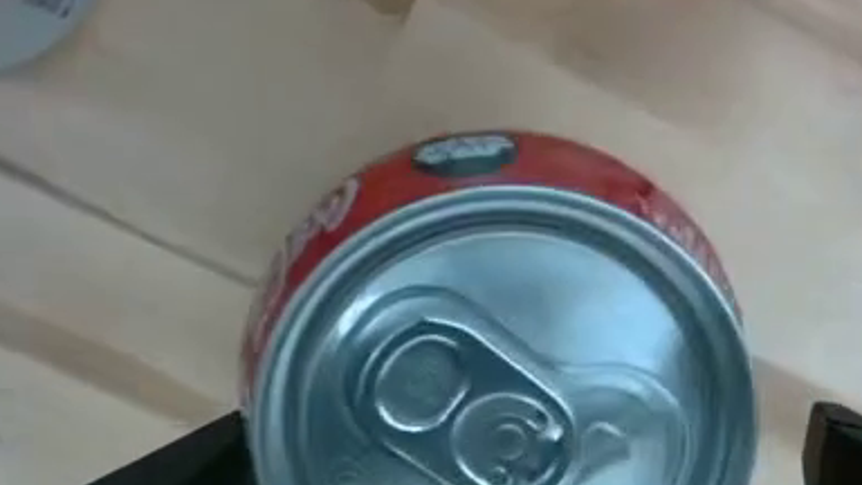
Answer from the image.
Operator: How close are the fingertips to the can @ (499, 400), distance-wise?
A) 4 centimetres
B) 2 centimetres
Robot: B
